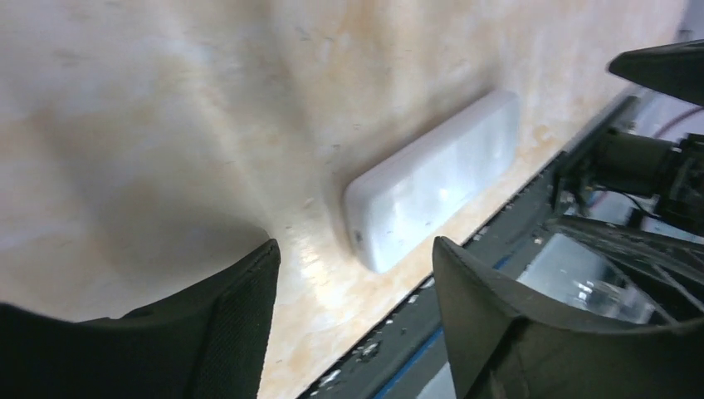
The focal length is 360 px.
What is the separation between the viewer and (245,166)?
13.0cm

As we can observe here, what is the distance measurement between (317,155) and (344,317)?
0.103 metres

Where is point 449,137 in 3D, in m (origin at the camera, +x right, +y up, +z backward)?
(0.047, 0.032, -0.183)

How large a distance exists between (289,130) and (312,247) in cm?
5.8

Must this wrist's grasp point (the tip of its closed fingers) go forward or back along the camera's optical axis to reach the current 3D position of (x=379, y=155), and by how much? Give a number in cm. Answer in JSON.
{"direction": "forward", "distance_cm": 2.6}

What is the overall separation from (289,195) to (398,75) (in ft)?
0.245

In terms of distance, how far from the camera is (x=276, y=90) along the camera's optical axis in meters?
0.128

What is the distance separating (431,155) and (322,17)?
8.0cm

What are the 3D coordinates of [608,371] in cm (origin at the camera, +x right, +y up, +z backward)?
(3.6, -2.4, -5.0)

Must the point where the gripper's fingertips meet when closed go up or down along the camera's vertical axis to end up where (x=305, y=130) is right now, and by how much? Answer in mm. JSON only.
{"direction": "up", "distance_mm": 47}

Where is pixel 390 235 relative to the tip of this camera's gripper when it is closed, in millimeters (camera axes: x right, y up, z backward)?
(16, 2, -24)

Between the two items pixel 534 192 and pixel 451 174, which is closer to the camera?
pixel 451 174

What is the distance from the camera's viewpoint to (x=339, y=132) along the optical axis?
154 millimetres

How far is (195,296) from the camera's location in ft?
0.282

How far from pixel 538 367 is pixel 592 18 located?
323mm

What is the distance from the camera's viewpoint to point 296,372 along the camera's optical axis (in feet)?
0.639

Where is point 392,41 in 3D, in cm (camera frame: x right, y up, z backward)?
(1.5, 6.8, -15.5)

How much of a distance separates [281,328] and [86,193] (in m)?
0.106

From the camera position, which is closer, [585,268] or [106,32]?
[106,32]

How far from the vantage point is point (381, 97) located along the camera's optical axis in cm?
16.3

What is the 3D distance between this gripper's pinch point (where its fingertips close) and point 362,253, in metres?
0.026

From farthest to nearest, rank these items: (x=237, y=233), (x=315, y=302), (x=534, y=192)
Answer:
1. (x=534, y=192)
2. (x=315, y=302)
3. (x=237, y=233)

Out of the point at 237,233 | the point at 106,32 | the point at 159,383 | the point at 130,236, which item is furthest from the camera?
the point at 237,233

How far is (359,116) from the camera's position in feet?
0.519

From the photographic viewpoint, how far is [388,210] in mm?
165

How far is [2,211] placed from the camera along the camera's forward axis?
0.294 feet

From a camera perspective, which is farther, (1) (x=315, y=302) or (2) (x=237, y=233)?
(1) (x=315, y=302)
